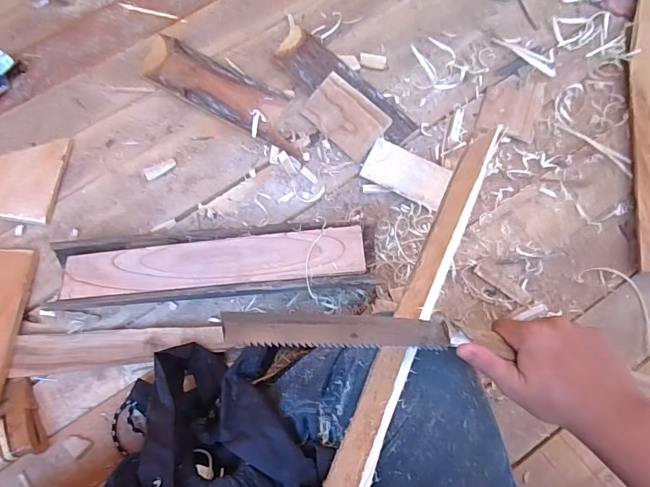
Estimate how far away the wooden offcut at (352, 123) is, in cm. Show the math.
Opposite edges: (314, 90), (376, 142)
Actual span: about 11.8 cm
Span in the image = sqrt((376 - 314)^2 + (142 - 90)^2) = 81 px
Focal length: about 440 px
Depth = focal length * actual span / span in the image = 440 * 11.8 / 81 = 64.1 cm
